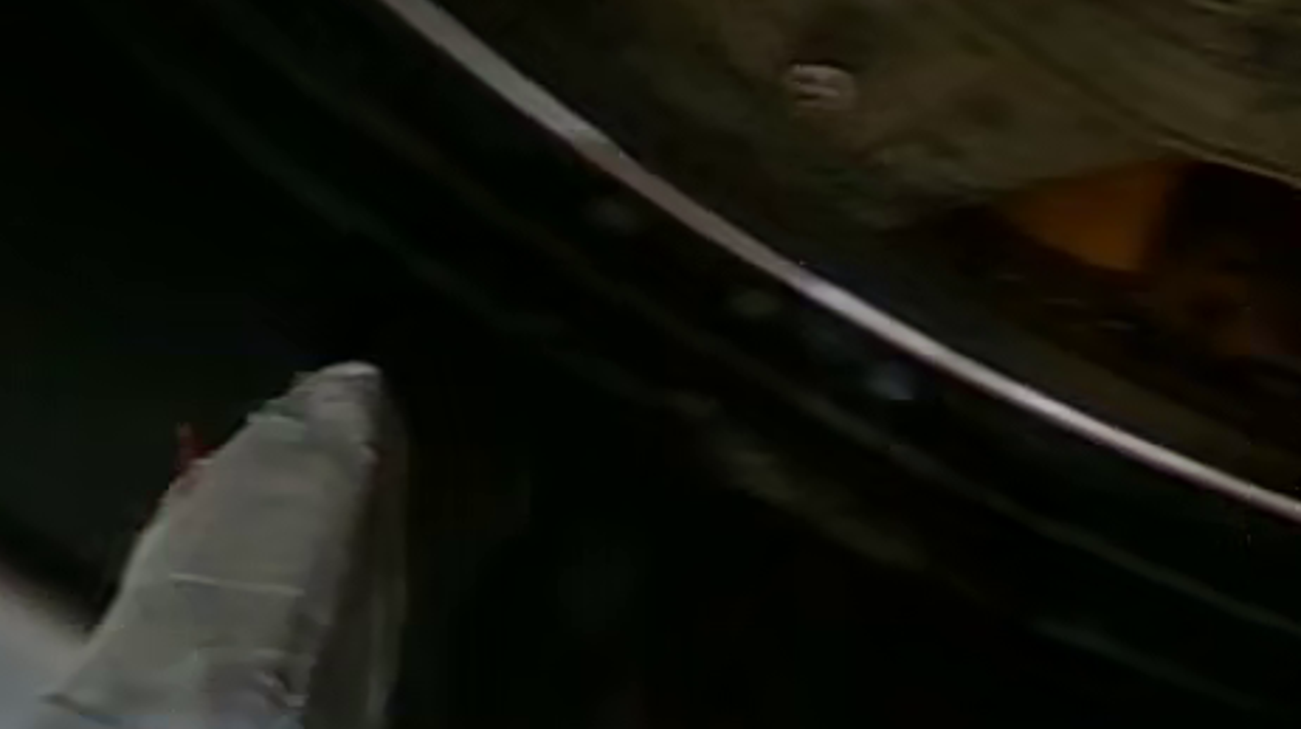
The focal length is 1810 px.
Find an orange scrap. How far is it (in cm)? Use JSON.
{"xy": [1102, 212], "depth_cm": 27.4}
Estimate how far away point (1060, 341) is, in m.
0.258
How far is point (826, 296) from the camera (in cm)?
25.7
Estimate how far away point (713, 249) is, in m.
0.258
